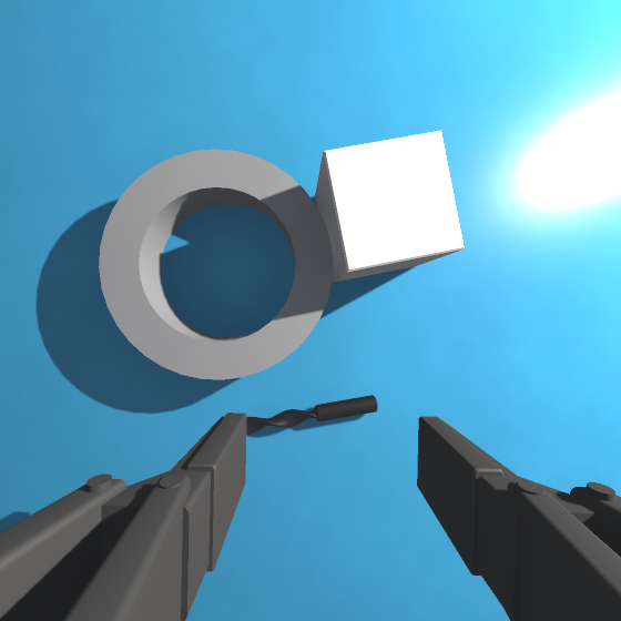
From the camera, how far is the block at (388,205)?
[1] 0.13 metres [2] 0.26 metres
1
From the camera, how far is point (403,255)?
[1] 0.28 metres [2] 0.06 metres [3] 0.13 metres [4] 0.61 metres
3
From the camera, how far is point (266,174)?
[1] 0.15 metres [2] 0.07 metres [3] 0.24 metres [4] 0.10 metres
1
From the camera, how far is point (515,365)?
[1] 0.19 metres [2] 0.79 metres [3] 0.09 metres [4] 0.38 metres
1
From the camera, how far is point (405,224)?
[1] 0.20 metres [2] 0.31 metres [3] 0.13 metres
3
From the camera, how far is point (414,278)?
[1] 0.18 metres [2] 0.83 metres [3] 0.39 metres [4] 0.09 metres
1
